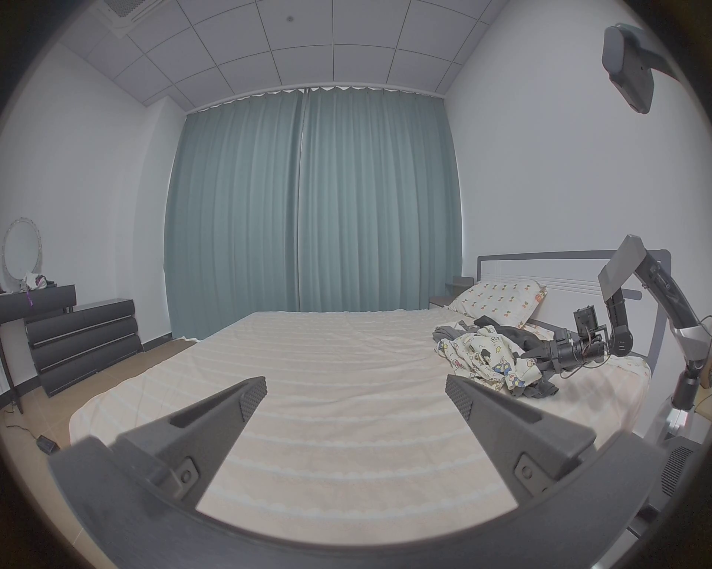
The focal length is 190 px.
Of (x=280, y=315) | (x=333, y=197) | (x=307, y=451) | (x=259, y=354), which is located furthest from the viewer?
(x=333, y=197)

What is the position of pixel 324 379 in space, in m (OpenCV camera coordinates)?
(-0.098, 0.311, 0.586)

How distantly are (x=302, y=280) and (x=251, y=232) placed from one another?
27.44 inches

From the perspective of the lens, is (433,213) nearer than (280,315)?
No

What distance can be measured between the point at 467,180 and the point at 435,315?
1432mm

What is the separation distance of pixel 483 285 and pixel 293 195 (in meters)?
1.865

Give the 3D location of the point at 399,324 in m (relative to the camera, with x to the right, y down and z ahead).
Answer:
(0.275, 0.251, 1.158)

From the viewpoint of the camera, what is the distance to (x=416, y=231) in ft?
5.917

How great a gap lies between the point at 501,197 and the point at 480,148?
0.564 meters

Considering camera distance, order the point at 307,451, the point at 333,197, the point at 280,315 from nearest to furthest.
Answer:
the point at 307,451, the point at 280,315, the point at 333,197

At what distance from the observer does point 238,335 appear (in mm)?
958

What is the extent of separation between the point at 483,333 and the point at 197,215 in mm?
2592

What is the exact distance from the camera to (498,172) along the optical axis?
1184 mm

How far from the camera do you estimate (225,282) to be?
5.653ft

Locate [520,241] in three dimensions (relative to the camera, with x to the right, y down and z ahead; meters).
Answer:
(1.170, -0.302, 1.081)

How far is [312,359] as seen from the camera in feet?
2.391

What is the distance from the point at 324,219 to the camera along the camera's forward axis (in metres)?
1.733

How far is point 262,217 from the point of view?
1686 millimetres

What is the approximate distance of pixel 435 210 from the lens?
1.815m

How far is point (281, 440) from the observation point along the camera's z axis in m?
0.325

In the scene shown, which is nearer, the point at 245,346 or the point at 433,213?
the point at 245,346

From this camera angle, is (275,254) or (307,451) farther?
(275,254)

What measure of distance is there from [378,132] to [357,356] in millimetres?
2135
